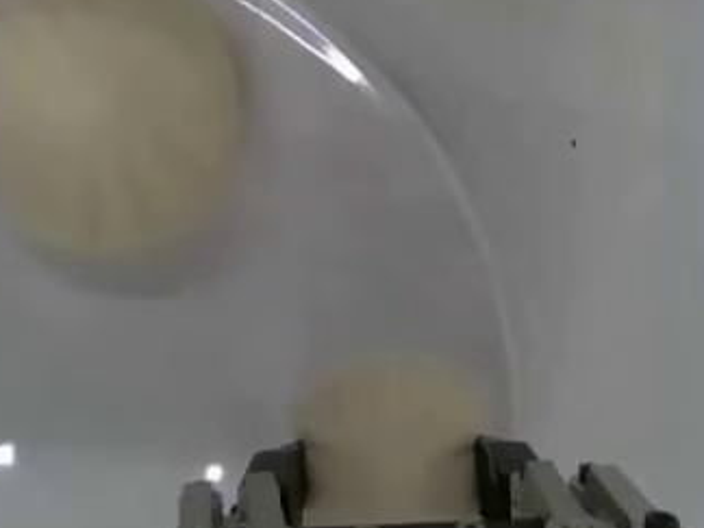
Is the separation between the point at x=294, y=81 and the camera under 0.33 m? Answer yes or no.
Yes
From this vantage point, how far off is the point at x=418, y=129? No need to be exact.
0.26 m
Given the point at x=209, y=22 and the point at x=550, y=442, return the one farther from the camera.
The point at x=550, y=442
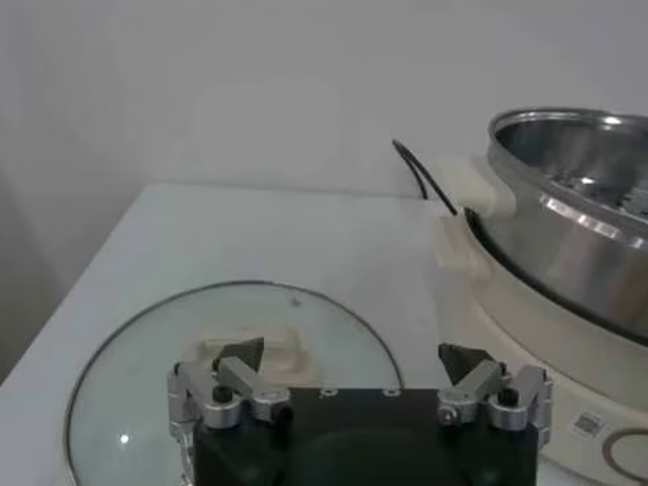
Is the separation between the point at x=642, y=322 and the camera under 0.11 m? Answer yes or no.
No
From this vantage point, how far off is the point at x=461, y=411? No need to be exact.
0.15 m
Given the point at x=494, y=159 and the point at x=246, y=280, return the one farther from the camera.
The point at x=246, y=280
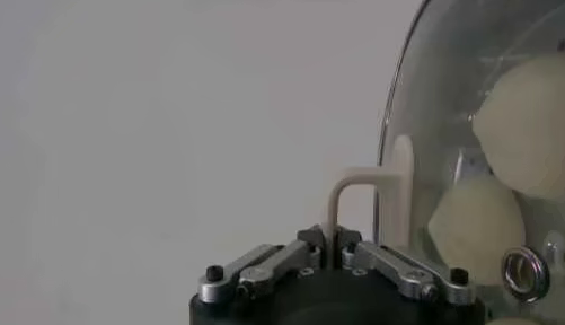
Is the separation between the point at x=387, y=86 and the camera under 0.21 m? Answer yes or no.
No
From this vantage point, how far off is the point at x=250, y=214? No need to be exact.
0.54 m
